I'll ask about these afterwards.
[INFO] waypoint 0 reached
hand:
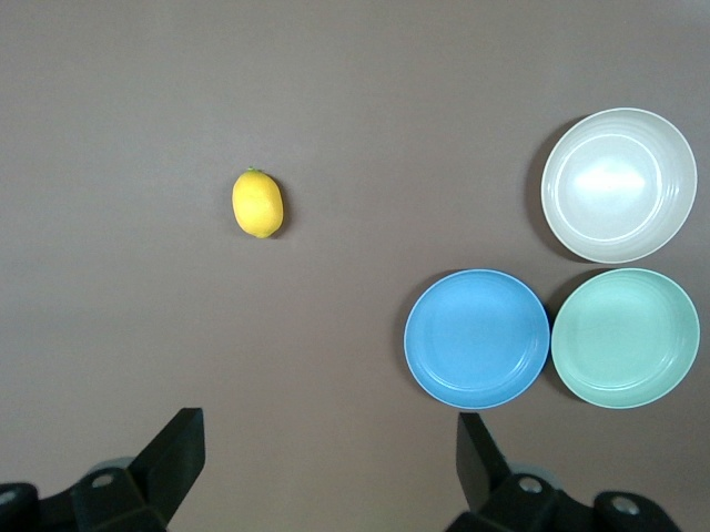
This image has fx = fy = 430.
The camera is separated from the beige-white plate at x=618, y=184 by 22.4 inches.
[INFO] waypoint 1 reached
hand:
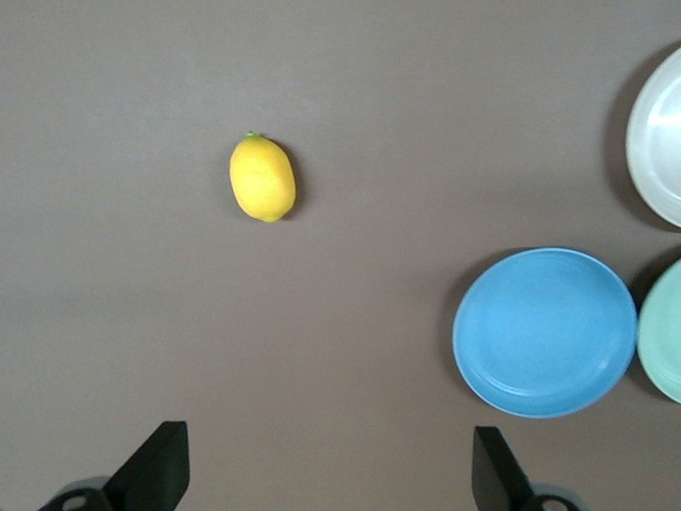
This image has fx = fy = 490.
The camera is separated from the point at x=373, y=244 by 21.1 inches.
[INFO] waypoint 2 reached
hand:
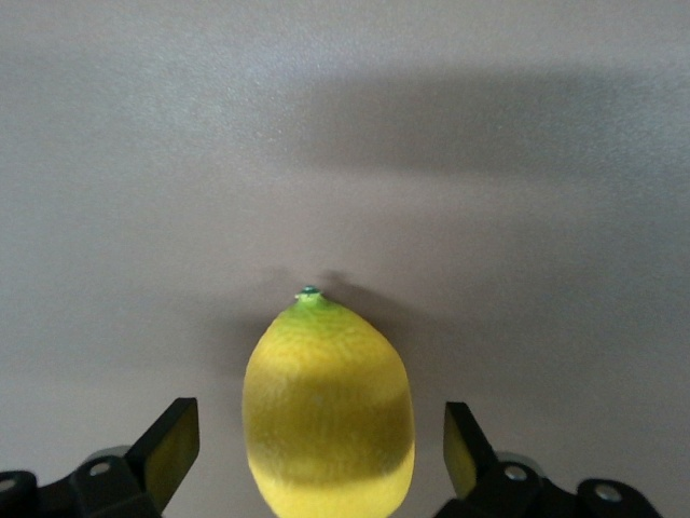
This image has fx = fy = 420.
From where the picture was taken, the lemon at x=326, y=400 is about 4.9 inches away.
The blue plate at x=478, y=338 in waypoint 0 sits 23.9 inches from the camera.
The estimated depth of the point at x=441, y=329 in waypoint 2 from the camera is 6.7 inches.
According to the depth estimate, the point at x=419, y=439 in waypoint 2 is 7.5 inches from the camera.
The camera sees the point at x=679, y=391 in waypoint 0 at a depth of 24.1 inches.
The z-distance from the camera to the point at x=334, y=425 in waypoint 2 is 4.9 inches.
